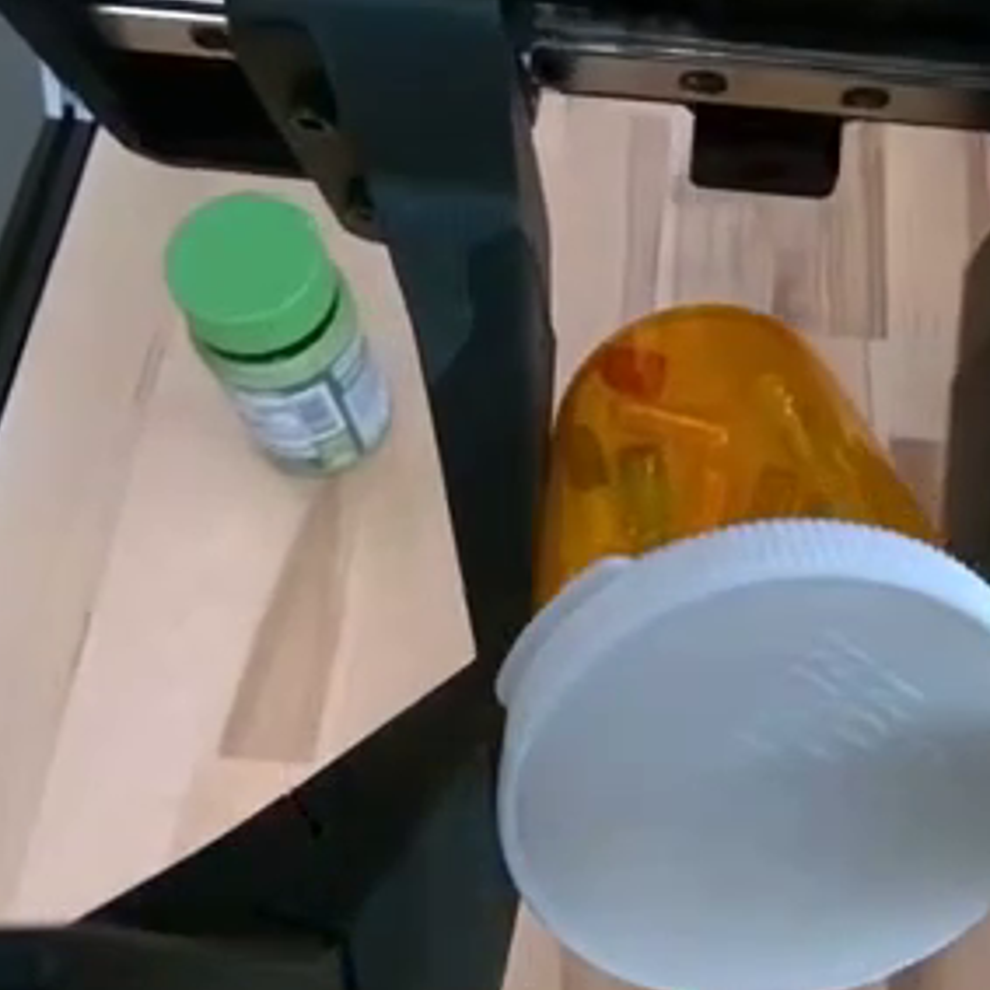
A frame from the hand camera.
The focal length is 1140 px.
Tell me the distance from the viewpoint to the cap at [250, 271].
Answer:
319 millimetres
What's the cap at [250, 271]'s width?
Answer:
43 millimetres
